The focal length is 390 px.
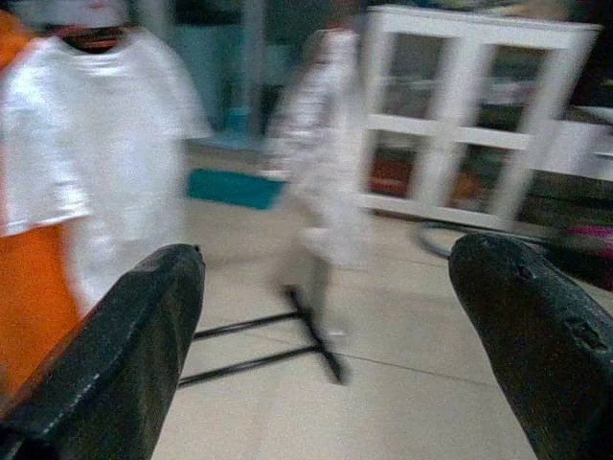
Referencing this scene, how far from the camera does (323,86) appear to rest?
730mm

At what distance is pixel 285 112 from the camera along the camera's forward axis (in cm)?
84.6

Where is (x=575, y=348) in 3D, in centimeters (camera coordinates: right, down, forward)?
(4.3, 1.9, 6.2)

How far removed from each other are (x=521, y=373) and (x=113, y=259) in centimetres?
75.3

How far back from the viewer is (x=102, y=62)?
2.017ft

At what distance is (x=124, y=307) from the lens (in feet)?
0.22

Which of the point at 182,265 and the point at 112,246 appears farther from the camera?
the point at 112,246

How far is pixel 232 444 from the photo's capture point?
0.83 meters

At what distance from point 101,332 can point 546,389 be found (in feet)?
0.25

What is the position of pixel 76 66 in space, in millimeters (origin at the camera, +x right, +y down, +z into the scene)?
(-340, -237, 576)

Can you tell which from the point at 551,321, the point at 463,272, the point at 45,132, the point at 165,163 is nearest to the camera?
the point at 551,321

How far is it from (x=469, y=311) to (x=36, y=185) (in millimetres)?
629

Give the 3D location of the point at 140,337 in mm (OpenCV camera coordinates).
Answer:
(-27, 18, 64)

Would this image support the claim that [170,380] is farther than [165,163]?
No

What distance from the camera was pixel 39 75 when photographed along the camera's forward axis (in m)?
0.53

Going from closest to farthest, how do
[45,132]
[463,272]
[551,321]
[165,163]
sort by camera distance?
[551,321] → [463,272] → [45,132] → [165,163]

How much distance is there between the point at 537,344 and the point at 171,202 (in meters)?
0.83

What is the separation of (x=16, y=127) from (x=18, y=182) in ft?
0.25

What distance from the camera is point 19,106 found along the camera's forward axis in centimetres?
51.2

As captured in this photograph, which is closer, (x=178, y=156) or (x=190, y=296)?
(x=190, y=296)

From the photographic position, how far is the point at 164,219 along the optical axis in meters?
0.82

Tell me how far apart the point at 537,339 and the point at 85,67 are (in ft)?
2.27

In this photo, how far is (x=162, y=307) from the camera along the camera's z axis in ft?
0.24
